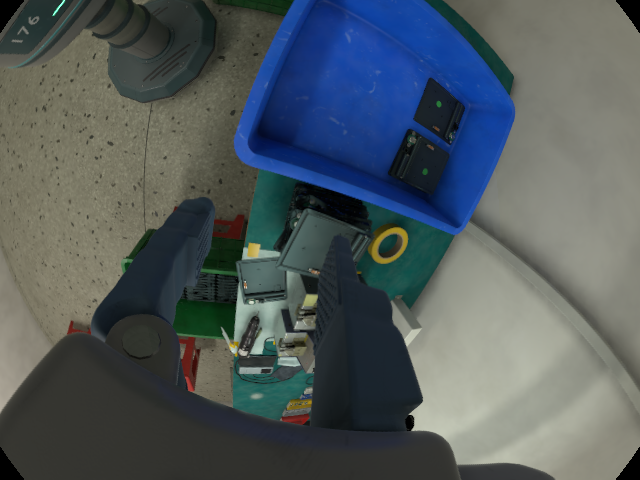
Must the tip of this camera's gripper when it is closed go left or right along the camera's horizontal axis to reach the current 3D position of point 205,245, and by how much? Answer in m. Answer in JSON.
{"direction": "left", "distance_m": 0.066}

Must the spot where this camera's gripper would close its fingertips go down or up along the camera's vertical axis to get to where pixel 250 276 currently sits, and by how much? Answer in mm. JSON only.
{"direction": "down", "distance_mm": 79}

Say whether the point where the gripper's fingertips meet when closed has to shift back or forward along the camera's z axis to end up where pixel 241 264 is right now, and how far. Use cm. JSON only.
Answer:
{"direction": "forward", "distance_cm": 36.6}

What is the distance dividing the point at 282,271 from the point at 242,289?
114 mm

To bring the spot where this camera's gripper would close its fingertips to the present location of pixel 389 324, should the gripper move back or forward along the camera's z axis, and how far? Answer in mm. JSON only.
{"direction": "back", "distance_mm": 74}

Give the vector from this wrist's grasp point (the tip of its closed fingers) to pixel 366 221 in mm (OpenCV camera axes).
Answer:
(81, -44, 266)

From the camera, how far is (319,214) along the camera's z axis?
35.2 cm

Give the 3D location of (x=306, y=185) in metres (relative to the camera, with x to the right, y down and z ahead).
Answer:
(-0.027, -0.109, 0.452)

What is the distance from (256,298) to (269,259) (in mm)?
132

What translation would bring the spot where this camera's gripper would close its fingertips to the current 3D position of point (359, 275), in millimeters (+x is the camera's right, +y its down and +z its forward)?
(107, 89, 485)

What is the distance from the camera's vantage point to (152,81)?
586mm

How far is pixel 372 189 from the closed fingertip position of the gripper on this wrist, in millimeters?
261

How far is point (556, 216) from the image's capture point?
1.206 ft

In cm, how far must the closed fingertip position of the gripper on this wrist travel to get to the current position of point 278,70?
30.6

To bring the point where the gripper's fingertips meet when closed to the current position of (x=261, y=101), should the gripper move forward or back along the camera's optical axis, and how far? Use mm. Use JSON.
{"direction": "forward", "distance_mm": 98}

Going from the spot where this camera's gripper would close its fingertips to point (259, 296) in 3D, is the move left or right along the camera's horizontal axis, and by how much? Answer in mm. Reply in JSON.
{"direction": "left", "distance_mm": 159}

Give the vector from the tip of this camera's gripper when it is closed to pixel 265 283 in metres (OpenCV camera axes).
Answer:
(-0.140, 0.099, 0.415)

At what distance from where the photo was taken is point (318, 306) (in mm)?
110

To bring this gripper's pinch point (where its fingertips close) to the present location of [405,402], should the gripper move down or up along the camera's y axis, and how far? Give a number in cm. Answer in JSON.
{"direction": "down", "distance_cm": 2.8}

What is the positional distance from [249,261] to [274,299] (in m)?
0.137
